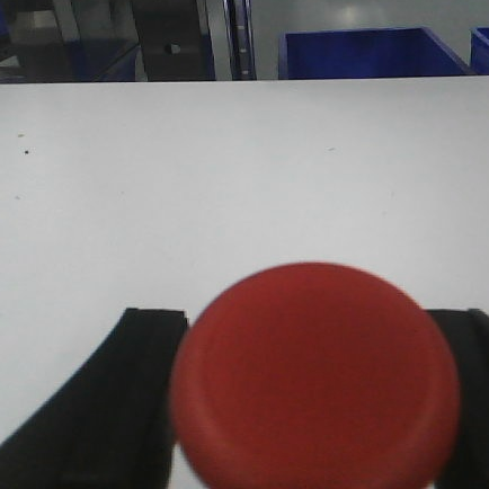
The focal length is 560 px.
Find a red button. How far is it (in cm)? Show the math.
Location: (314, 376)
Opposite edges: (171, 376), (456, 376)
Apparent size = 456 - 171 = 285 px
Real size ≈ 4.1 cm
Distance = focal length · real size / apparent size = 560 · 4.1 / 285 = 8.1 cm
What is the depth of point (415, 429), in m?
0.07
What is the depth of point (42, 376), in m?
0.16
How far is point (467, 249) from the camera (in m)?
0.20
